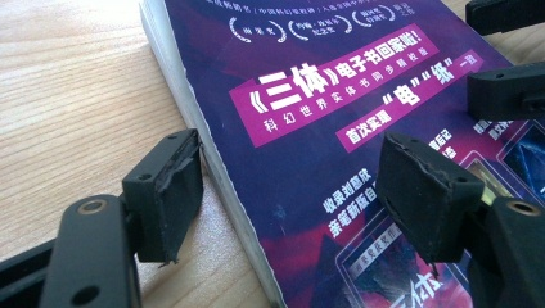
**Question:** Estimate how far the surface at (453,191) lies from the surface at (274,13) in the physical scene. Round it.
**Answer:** ~0.12 m

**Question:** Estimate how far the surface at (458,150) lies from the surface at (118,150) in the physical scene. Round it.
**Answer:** ~0.14 m

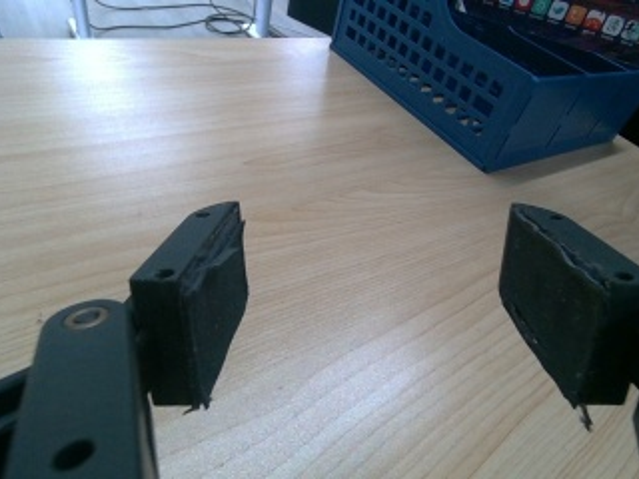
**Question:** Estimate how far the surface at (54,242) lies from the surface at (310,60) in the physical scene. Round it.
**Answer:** ~0.34 m

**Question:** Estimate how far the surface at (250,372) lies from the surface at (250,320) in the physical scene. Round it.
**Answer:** ~0.03 m

